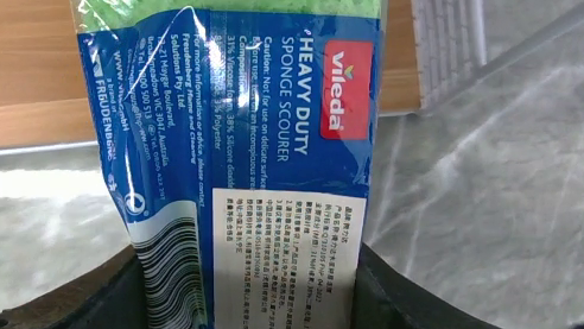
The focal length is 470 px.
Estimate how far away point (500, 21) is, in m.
0.24
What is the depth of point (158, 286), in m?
0.12
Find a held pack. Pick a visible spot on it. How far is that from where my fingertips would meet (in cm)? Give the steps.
Where the fingertips would meet: at (251, 243), depth ≈ 14.9 cm
Held pack: at (235, 140), depth ≈ 10.2 cm
Ahead = object depth - fingertip depth = 10.2 - 14.9 = -4.7 cm
Right of the fingertips ≈ -0.2 cm
Down from the fingertips ≈ -2.8 cm
Total distance = sqrt(ahead^2 + right^2 + down^2) = sqrt((-4.7)^2 + (-0.2)^2 + (-2.8)^2) = 5.5 cm
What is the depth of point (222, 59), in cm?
9.6
